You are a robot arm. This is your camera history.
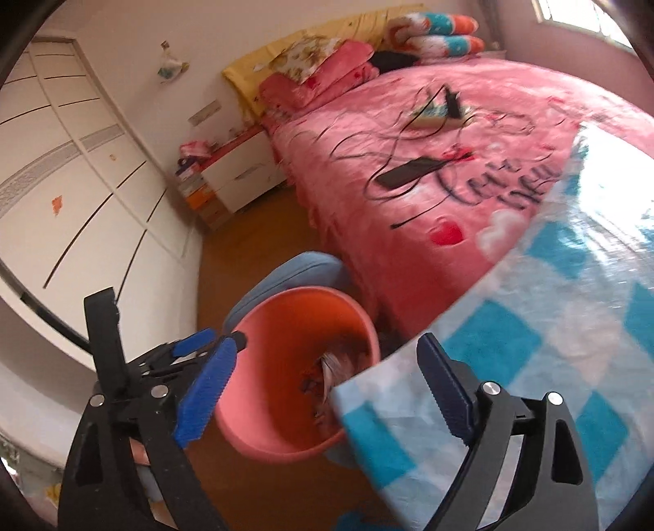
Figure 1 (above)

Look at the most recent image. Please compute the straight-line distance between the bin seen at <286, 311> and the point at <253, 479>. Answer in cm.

74.5 centimeters

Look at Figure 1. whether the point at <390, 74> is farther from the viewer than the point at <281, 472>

Yes

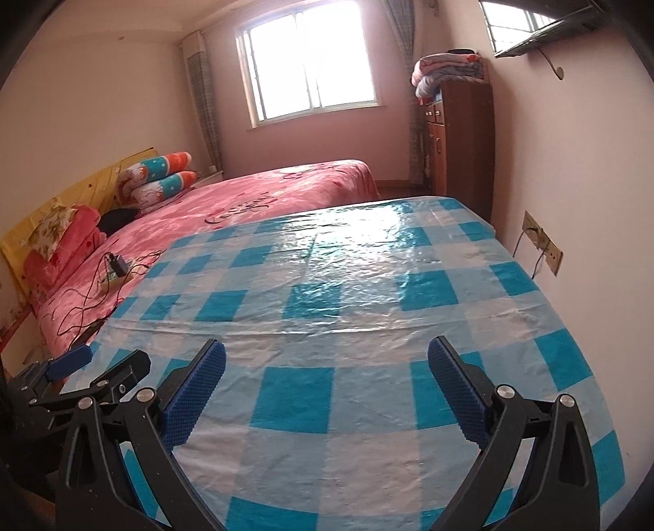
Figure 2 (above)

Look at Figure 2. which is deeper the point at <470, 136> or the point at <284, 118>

The point at <284, 118>

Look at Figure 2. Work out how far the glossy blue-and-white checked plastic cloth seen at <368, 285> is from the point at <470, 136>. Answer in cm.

134.3 centimeters

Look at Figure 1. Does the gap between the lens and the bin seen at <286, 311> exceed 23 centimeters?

Yes

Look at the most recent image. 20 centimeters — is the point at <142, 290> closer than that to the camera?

No

